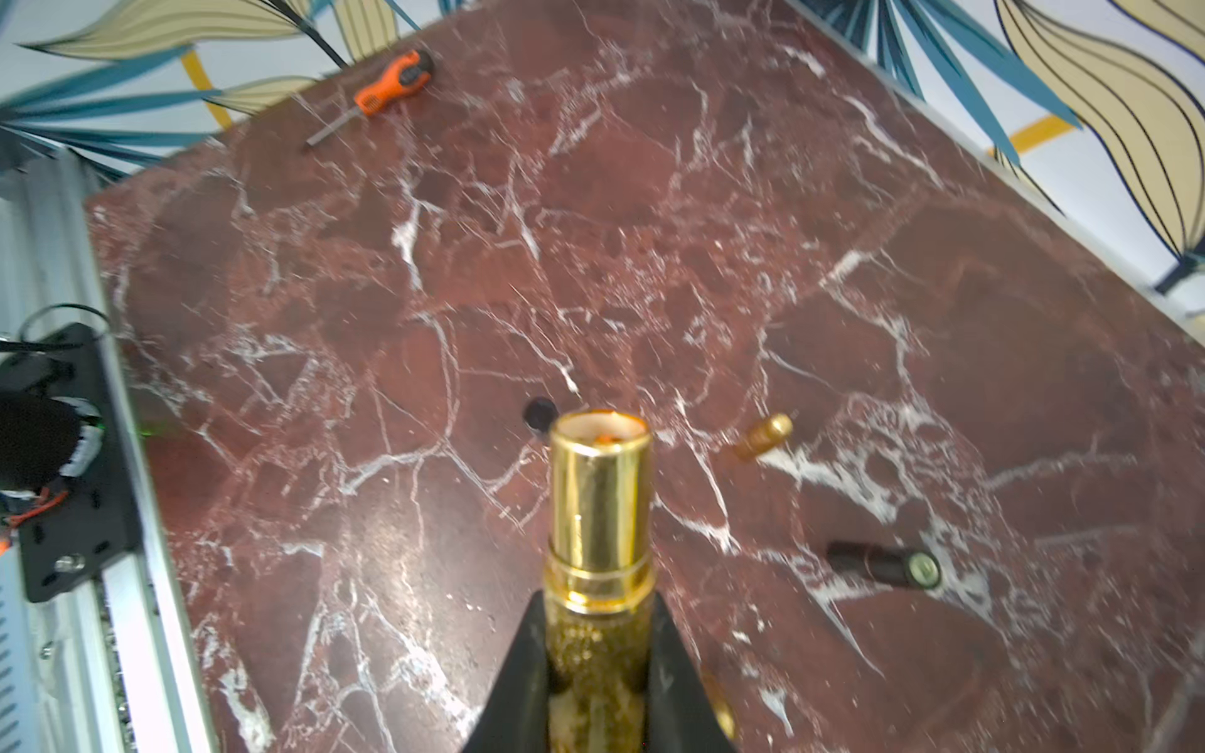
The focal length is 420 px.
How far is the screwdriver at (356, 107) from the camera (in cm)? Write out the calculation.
Actual size: about 14.8 cm
Edges: (305, 142), (431, 58)
Size in pixels = sqrt((431 - 305)^2 + (142 - 58)^2) = 151 px
Distance = focal length * actual size / size in pixels = 420 * 14.8 / 151 = 41.2 cm
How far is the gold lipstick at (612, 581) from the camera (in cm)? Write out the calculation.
Actual size: about 1.8 cm
Edges: (544, 581), (654, 581)
Size in pixels = 654 - 544 = 110 px
Distance = focal length * actual size / size in pixels = 420 * 1.8 / 110 = 6.9 cm
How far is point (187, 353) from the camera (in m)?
0.35
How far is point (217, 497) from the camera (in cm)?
31.6
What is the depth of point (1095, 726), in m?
0.25
